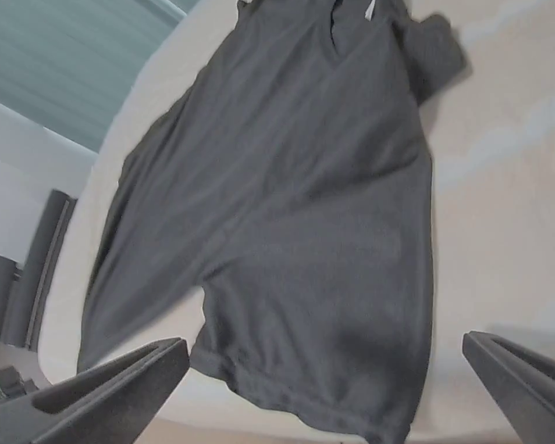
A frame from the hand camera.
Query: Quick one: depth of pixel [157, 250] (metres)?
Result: The camera is 0.316 m from pixel [157, 250].
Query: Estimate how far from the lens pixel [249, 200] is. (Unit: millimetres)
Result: 221 mm from the camera.
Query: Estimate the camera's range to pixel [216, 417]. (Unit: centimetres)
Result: Depth: 20.0 cm.
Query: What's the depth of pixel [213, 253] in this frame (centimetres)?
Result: 23.4 cm.
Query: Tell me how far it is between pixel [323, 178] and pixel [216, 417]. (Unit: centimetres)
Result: Estimated: 18.4 cm.
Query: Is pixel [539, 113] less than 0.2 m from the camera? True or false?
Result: true
